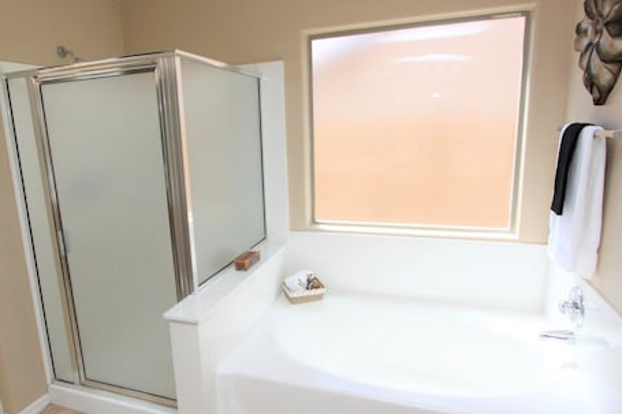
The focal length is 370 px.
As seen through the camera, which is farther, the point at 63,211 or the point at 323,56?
the point at 323,56

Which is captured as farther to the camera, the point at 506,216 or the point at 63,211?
the point at 506,216

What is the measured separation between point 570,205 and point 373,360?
4.40 feet

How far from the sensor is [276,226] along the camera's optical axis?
258 cm

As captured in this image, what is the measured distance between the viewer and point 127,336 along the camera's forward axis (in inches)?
78.8

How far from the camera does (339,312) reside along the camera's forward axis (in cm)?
234

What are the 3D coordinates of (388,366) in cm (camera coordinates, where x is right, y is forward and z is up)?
(46, 229, -96)

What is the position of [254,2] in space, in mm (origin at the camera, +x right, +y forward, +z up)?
(-357, 2293, 1279)

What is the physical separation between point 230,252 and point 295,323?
0.57 m

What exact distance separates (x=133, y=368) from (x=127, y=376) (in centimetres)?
7

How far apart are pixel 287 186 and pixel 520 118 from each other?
1411 mm

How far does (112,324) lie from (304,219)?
1.30 meters

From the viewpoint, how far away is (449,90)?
2228mm

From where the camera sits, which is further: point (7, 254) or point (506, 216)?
point (506, 216)

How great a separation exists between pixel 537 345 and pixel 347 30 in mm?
2025

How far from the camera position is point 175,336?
1596 mm

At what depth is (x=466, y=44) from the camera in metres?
2.17

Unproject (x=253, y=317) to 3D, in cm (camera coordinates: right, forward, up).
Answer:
(-33, 212, -63)

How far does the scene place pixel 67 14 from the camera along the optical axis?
2154 mm

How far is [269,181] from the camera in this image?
2514 mm

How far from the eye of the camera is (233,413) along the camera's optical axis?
67.3 inches
